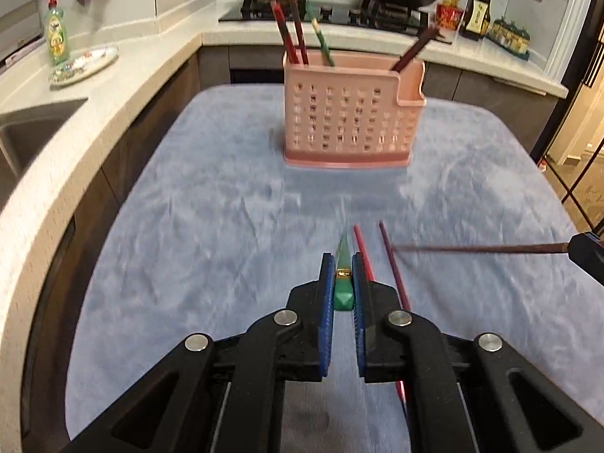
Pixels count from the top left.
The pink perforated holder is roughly 17.9 cm across.
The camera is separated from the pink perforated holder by 35.5 cm.
